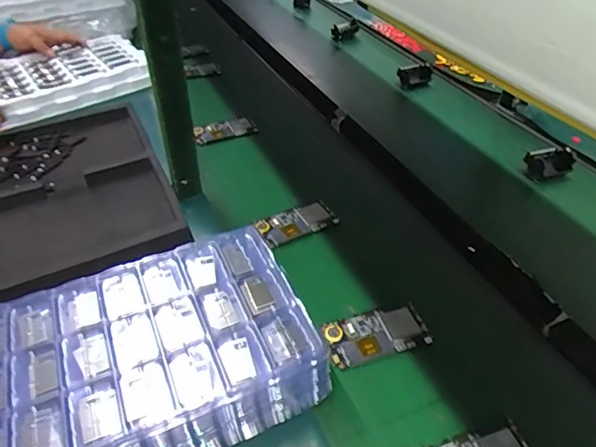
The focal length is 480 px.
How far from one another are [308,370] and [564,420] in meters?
0.31

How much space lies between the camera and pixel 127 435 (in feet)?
1.35

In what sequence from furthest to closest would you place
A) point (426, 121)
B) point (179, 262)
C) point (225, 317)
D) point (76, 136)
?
point (426, 121), point (76, 136), point (179, 262), point (225, 317)

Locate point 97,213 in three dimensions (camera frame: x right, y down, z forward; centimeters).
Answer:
(-34.9, -1.7, 83.9)

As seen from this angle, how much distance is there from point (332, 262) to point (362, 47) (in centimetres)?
81.8

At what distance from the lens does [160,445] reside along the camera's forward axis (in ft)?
1.43

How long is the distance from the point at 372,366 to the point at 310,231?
0.805 ft

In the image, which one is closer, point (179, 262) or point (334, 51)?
point (179, 262)

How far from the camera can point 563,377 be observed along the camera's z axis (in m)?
0.55

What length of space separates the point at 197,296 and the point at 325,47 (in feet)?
3.19

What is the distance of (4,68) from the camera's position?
3.972ft

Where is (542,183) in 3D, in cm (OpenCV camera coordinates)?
(41.7, -6.8, 82.3)

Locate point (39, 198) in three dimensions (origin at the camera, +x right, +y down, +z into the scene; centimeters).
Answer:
(-42.8, -4.2, 79.8)

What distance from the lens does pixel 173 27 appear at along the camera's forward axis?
23.66 inches

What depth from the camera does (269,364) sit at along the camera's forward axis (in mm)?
464

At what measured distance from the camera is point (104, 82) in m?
1.09

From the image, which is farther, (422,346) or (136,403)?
(422,346)

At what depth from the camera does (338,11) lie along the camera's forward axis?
4.474 feet

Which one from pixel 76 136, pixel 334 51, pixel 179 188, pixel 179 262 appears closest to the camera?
pixel 179 262

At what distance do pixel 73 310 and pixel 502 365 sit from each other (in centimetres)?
48.4

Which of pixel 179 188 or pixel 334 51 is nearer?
pixel 179 188

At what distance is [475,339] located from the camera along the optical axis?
57.5cm

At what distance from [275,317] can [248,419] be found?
0.10 meters
